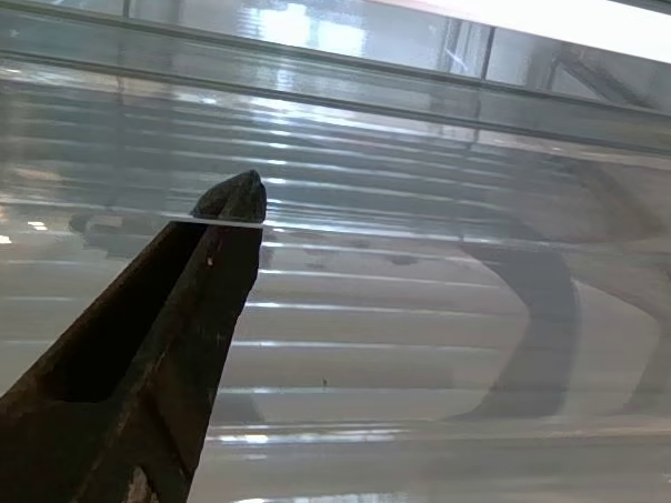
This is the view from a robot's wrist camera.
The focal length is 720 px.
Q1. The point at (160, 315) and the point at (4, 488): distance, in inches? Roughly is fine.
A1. about 1 in

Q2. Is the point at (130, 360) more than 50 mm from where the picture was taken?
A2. yes

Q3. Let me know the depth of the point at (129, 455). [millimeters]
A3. about 78 mm

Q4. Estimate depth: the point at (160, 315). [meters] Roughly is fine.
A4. about 0.09 m

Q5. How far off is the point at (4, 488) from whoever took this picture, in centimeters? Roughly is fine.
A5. about 7 cm

